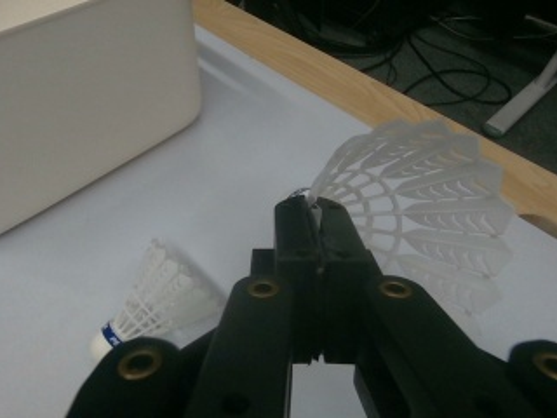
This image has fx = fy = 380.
Q1. what's the real distance the surface at column 385, row 288 to the white bin at pixel column 32, row 105
(Unit: meters) Round it. Tell me briefly.
A1. Roughly 0.26 meters.

Q2. Please report the distance between the lens and the surface at column 389, row 49. (Unit: meters) Round it. Answer in a sentence.
A2. That's 1.64 meters.

Q3. How far back from the lens is the white plastic shuttlecock at pixel column 423, row 201 (meters)? Round it. Tell me briefly.
A3. Depth: 0.17 meters.

Q4. Please determine how far apart the white plastic shuttlecock at pixel column 423, row 201 and the surface at column 345, row 357 are. (Unit: meters) Round it. Tell me briefly.
A4. 0.11 meters

Q5. Check which of the surface at column 345, row 357 and the white bin at pixel column 32, row 105 is farther from the camera. Answer in a sentence.
A5. The white bin at pixel column 32, row 105 is the farther one.

Q6. At what distance from the camera does the surface at column 385, row 288 appear (meters)? Round it. Answer in a sentence.
A6. I'd estimate 0.07 meters.

Q7. How far does the camera sit from the surface at column 342, row 302 (meters)? Round it. Tell me briefly.
A7. About 0.08 meters from the camera.

Q8. How much distance separates the camera from the surface at column 336, row 124 (meters)? Round it. Tell me briefly.
A8. Somewhere near 0.38 meters.

